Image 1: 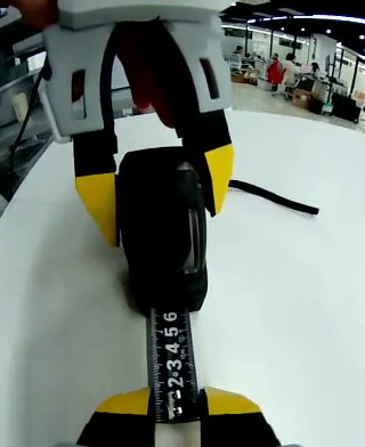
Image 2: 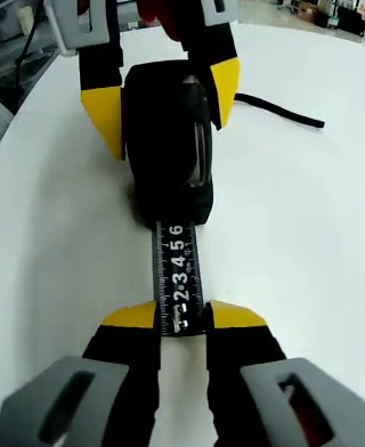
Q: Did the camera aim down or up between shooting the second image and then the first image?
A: up
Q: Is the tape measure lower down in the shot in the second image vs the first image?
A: no
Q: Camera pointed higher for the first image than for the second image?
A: yes
